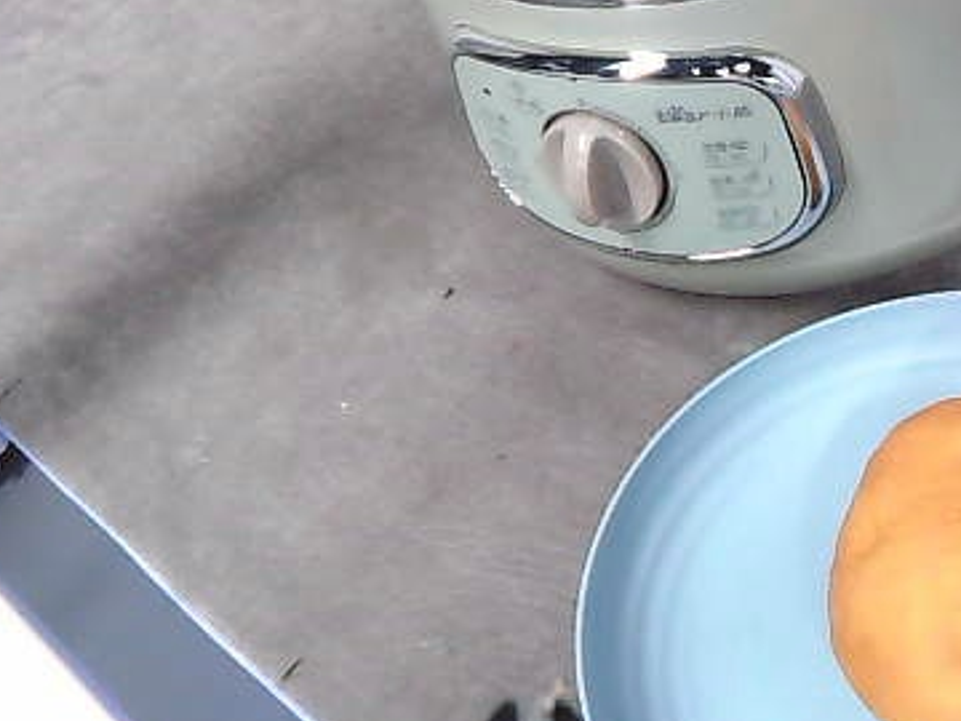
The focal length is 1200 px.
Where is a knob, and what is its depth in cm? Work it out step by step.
Position in the image: (604, 169)
Opposite edges: (565, 113), (643, 225)
Apparent span = sqrt((643 - 565)^2 + (225 - 113)^2) = 136 px
Actual span: about 3.9 cm
Depth = focal length * actual span / apparent span = 1200 * 3.9 / 136 = 34.4 cm
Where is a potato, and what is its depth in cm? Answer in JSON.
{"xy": [959, 596], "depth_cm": 27.7}
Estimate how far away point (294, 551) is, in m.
0.43
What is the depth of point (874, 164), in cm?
33.2
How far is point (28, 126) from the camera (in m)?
0.64
